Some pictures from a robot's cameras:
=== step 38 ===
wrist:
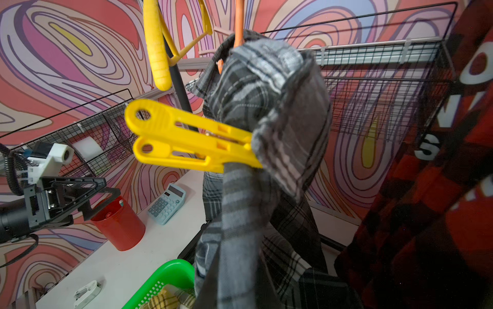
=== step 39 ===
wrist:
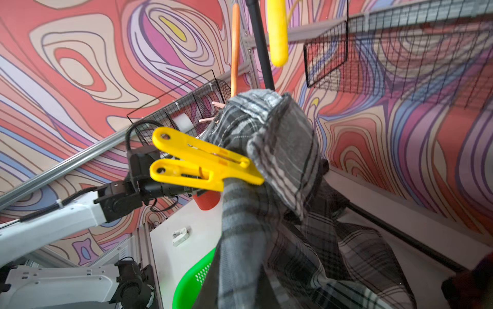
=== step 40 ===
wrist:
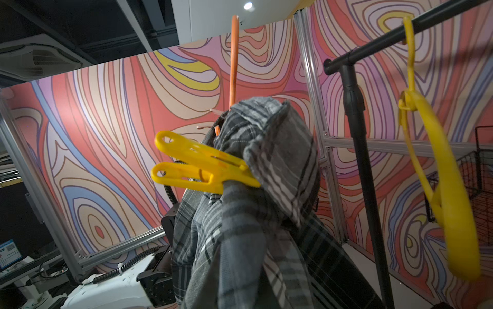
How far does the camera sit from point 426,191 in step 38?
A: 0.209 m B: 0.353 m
A
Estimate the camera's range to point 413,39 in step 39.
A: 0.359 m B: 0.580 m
A
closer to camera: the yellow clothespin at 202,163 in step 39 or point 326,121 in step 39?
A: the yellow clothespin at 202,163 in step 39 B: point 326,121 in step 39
A
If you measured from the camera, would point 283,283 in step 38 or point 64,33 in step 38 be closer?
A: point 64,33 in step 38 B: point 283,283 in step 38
B
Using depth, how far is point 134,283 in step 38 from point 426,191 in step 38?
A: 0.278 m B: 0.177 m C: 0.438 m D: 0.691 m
D
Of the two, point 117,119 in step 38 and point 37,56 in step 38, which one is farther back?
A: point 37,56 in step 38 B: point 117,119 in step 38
B
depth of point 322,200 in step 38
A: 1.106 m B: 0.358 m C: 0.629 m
C
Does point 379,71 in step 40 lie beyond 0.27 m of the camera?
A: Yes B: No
A
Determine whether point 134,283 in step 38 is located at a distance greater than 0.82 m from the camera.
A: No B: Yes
A
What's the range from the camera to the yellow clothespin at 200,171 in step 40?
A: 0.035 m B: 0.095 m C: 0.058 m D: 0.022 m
B
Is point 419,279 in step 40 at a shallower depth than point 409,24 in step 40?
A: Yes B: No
B
